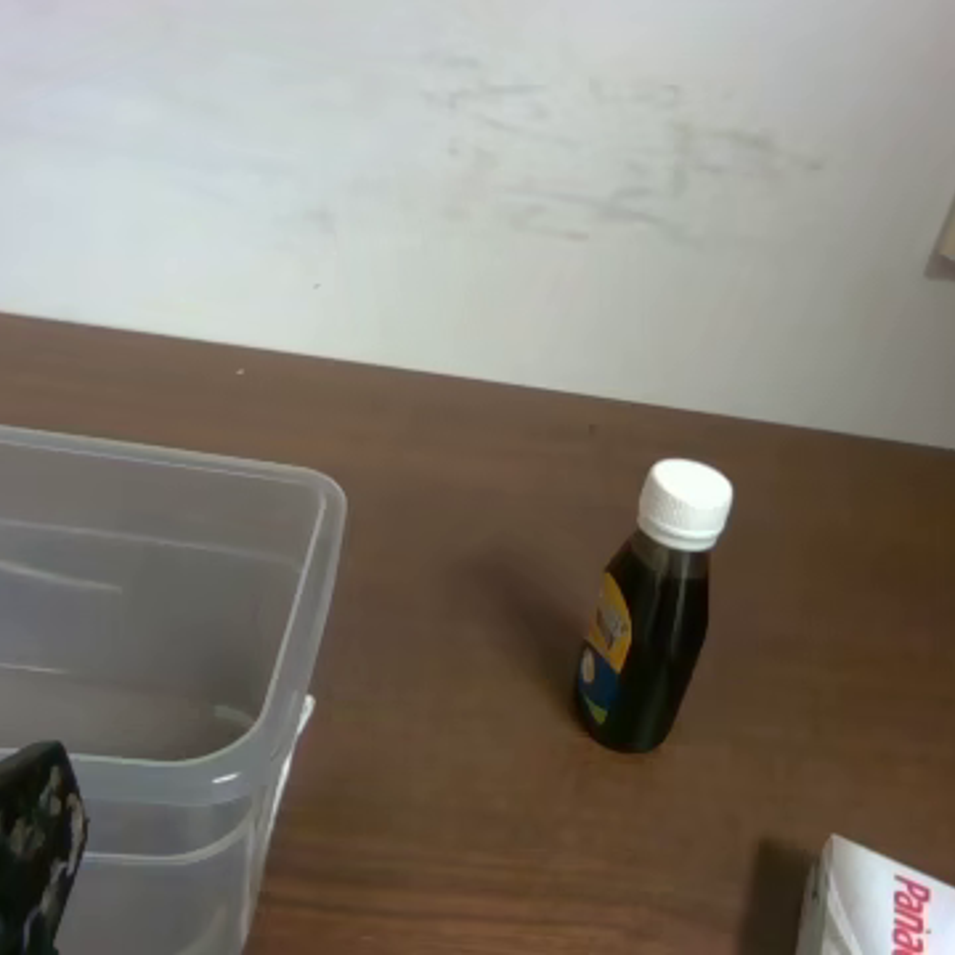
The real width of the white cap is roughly 2.9 cm.
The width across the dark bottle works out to 4.0 cm.
